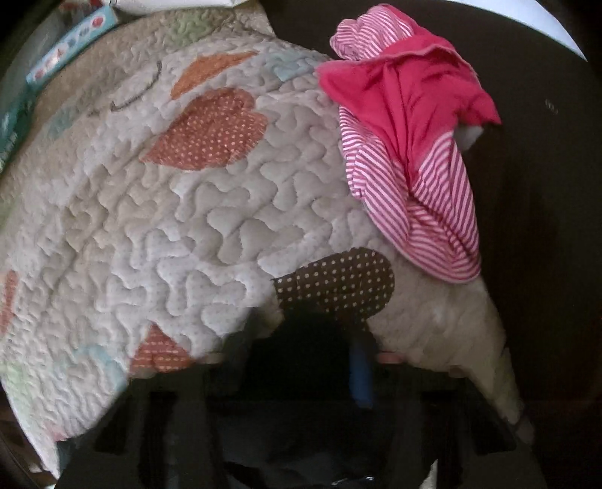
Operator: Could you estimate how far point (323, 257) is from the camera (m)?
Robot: 0.13 m, roughly.
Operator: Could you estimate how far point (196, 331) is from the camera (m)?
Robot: 0.12 m, roughly.
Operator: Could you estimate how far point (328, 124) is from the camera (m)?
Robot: 0.15 m, roughly.
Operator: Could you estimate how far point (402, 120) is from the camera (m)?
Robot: 0.12 m, roughly.
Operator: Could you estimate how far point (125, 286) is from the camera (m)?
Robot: 0.12 m, roughly.
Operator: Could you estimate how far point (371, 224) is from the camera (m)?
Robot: 0.14 m, roughly.
